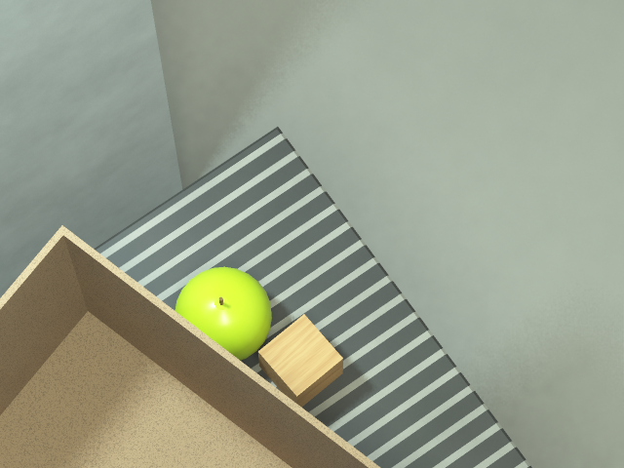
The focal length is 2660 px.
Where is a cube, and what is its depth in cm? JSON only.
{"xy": [300, 361], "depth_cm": 168.3}
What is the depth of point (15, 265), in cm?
228.9
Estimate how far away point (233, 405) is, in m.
1.655
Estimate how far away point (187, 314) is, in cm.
168.1
